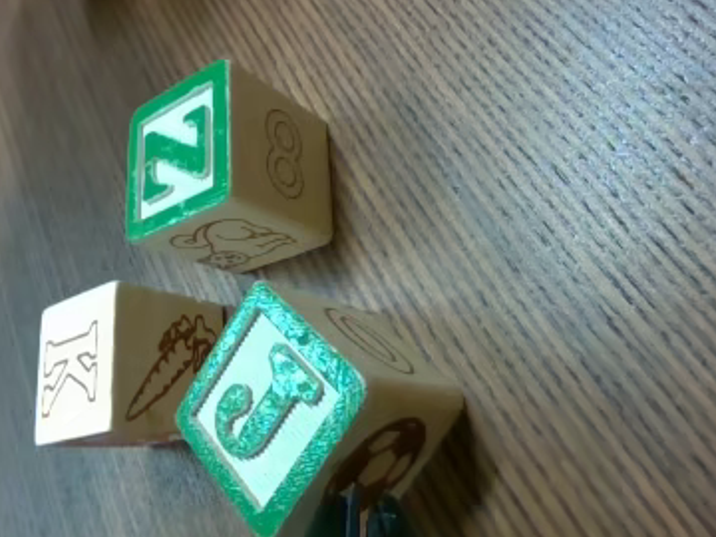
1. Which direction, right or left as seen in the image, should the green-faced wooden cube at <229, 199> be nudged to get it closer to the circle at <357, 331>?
right
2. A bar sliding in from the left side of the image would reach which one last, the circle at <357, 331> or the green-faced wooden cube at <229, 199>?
the circle
